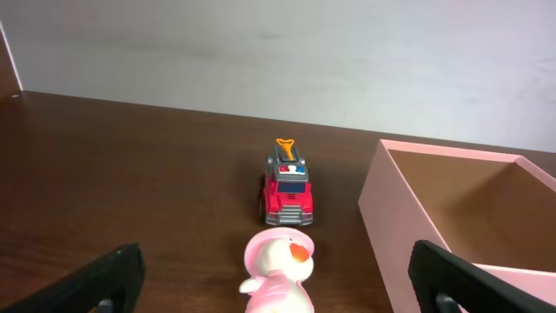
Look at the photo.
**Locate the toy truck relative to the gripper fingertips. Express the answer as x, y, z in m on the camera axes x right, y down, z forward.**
(0.008, 0.009, 0.224)

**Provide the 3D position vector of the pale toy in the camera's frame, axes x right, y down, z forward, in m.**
(0.002, 0.080, 0.252)

